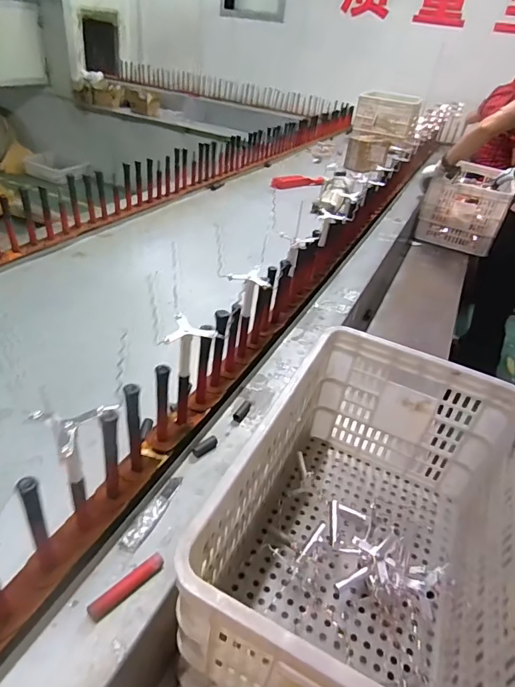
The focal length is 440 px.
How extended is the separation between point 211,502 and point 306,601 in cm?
32.5

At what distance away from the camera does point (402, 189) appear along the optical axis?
2362 millimetres

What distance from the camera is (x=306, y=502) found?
0.832 metres

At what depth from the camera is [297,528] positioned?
0.787 m

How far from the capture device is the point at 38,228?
3.926ft

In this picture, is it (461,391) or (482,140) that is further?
(482,140)

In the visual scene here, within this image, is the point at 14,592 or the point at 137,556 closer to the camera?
the point at 14,592

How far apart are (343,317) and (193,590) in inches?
32.10

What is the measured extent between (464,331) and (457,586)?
7.535ft

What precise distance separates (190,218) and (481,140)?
126.5 cm

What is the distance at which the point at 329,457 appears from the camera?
3.072ft

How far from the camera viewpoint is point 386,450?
0.918 meters

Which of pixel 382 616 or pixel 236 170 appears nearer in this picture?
pixel 382 616

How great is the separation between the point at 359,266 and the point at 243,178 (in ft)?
3.242

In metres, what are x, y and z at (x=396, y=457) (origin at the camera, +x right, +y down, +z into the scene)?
(0.289, 0.236, 0.911)

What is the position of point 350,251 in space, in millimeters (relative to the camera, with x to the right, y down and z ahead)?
(312, -310, 1472)

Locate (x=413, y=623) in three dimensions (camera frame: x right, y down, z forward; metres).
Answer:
(0.240, 0.431, 0.674)

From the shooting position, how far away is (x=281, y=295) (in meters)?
0.960

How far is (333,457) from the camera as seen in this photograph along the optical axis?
3.076 feet

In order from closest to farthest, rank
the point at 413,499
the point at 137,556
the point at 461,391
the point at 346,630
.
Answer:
the point at 137,556, the point at 346,630, the point at 461,391, the point at 413,499

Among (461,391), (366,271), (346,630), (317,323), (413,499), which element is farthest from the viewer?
(366,271)

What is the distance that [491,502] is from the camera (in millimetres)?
679

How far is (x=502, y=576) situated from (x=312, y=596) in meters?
0.281
